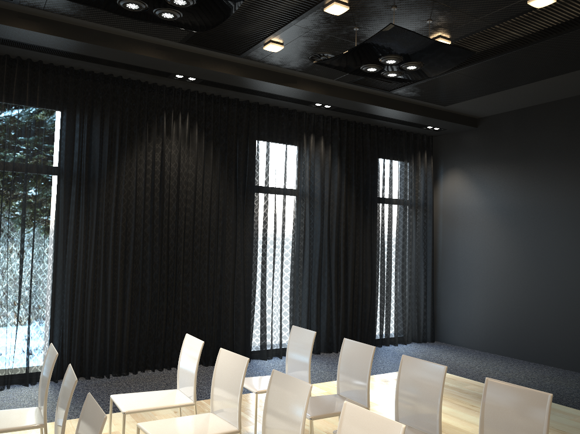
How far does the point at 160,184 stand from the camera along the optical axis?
625 centimetres

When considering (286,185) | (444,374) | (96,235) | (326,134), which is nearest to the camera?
(444,374)

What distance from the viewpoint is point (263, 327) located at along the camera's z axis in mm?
6883

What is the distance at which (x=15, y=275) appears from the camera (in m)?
5.44

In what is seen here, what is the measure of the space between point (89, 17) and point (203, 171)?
87.6 inches

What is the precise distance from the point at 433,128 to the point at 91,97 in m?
5.27

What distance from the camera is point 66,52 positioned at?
558cm

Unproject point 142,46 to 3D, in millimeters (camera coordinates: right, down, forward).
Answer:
(-1547, -1794, 5461)

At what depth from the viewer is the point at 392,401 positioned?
5278 millimetres

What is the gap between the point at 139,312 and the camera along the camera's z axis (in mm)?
6030

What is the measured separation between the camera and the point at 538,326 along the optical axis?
7.24 meters

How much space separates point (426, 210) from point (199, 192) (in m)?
3.98

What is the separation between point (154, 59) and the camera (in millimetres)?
5575

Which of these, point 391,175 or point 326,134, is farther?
point 391,175

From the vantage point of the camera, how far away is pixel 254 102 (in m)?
7.14

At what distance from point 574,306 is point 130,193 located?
5859 millimetres

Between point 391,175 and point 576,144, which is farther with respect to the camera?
point 391,175

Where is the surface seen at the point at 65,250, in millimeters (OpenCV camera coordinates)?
(-2429, 364, 5636)

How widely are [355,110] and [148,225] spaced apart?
333cm

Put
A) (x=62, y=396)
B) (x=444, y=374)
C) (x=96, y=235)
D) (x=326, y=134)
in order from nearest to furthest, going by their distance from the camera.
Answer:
(x=62, y=396) → (x=444, y=374) → (x=96, y=235) → (x=326, y=134)

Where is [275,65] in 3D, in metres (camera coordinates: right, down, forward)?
(-0.17, -1.78, 6.12)

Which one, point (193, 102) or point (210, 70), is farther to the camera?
point (193, 102)

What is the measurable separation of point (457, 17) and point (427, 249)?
4698 millimetres
